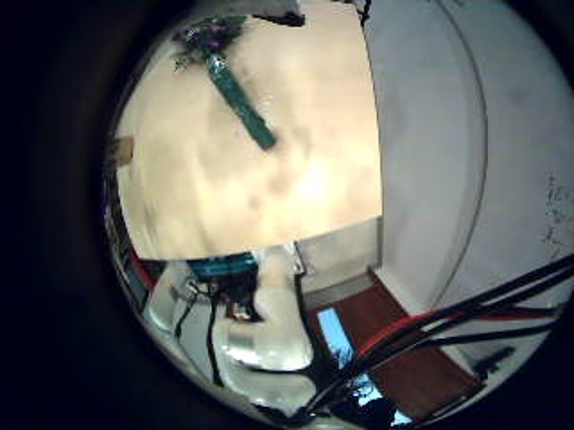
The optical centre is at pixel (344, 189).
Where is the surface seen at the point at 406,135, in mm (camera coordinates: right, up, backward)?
(393, 346, -776)

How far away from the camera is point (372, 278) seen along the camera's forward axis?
1352 millimetres

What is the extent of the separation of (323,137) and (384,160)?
2.698ft

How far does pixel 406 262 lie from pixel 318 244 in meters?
0.801

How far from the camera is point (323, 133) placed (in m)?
0.302

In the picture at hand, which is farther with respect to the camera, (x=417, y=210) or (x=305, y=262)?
(x=305, y=262)

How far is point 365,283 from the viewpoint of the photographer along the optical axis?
1369 mm

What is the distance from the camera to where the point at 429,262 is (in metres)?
0.796

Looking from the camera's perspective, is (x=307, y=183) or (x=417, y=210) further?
(x=417, y=210)

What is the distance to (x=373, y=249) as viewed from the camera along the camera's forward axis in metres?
1.422

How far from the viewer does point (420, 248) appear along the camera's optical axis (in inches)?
34.13

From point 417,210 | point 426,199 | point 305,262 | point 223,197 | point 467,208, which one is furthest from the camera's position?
point 305,262

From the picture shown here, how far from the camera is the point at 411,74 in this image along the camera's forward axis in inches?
22.61

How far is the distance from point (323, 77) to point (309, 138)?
0.525 ft

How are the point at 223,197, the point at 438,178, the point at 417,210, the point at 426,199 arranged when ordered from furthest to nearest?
the point at 417,210 → the point at 426,199 → the point at 438,178 → the point at 223,197

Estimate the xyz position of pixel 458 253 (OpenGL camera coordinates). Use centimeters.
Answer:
(65.6, -37.0, -57.6)

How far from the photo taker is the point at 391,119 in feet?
2.746

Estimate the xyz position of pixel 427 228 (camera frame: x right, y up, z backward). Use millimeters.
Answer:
(550, -259, -782)

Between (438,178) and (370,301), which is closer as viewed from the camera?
(438,178)

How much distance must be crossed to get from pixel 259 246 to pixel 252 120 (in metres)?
0.303

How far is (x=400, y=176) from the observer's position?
91.4 cm

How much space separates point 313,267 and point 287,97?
1.359 metres

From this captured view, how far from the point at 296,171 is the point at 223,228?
0.805 feet
